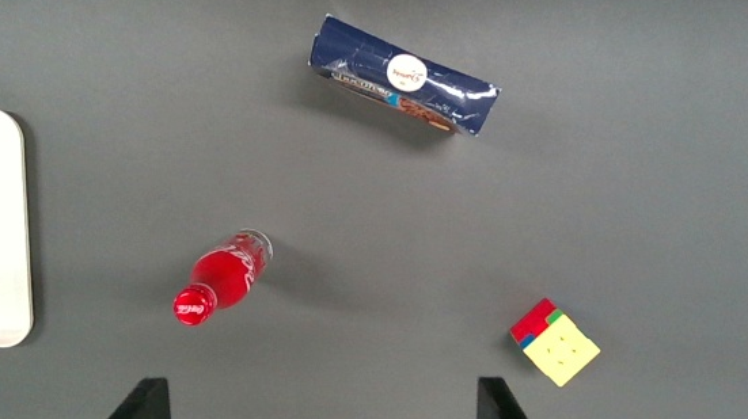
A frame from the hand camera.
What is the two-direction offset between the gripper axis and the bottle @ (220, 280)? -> Left 0.102 metres, down 0.044 metres
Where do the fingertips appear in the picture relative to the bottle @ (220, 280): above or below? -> Below
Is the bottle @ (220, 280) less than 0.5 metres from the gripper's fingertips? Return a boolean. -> True
